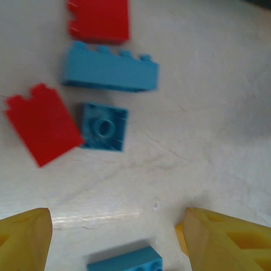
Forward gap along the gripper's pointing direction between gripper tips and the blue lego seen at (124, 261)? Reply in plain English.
Depth-wise, along the approach, the blue lego seen at (124, 261) lies in front of the fingers by 0.054 m.
